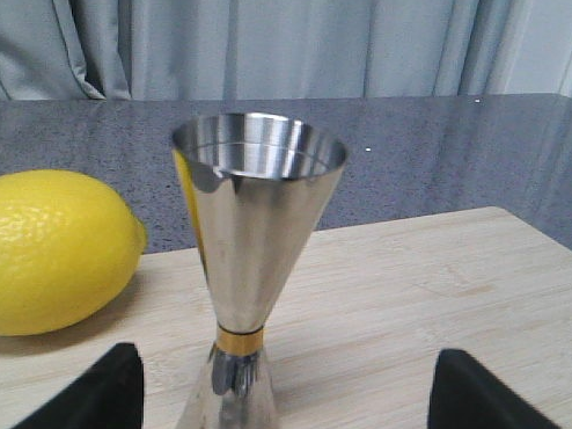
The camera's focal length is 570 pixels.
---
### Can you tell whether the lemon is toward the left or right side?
Left

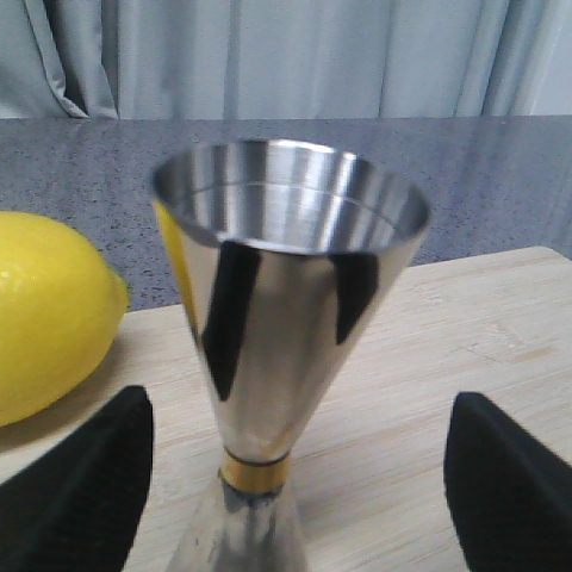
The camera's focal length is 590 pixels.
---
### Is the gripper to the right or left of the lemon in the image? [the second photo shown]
Right

